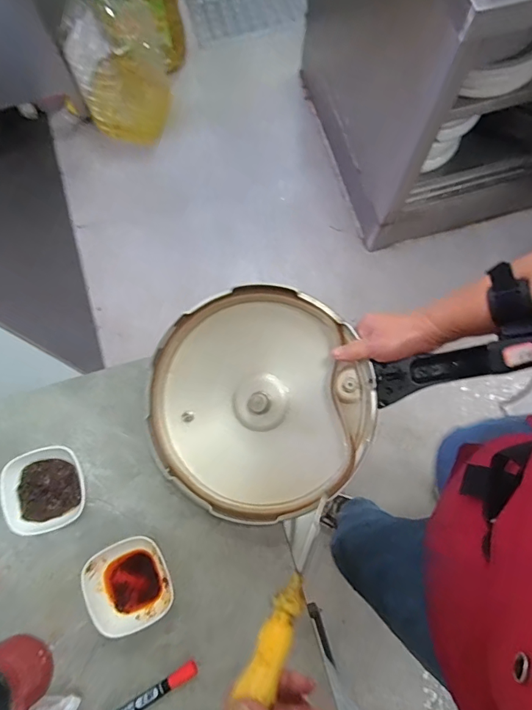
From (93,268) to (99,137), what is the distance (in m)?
0.49

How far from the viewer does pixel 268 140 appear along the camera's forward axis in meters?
1.64

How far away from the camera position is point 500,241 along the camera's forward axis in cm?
158.1

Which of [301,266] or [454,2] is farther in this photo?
[301,266]

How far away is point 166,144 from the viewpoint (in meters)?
1.66

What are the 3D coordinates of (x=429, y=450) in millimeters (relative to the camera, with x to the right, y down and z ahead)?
(482, 284, 1326)

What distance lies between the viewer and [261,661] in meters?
0.35

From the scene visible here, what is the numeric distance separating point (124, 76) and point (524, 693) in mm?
1649

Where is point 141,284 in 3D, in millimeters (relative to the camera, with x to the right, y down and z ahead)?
(-402, -223, 1470)

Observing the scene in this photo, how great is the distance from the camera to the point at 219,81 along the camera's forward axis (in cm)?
173.4

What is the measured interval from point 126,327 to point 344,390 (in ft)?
3.38

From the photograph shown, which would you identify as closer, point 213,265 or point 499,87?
point 499,87

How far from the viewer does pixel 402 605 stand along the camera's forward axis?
0.57 m

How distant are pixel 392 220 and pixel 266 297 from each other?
3.179ft

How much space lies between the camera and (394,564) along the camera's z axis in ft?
2.12

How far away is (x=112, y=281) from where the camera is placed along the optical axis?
1.47 m

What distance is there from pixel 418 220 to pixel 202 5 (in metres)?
1.18

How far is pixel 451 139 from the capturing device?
121.2cm

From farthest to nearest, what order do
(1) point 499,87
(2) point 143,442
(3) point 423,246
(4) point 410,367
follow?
1. (3) point 423,246
2. (1) point 499,87
3. (2) point 143,442
4. (4) point 410,367

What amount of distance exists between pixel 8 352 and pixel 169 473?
0.43 meters

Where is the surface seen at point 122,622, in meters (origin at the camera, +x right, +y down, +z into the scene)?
(-0.169, 0.316, 0.517)

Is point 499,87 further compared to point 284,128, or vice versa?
point 284,128

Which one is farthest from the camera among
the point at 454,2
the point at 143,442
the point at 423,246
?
the point at 423,246
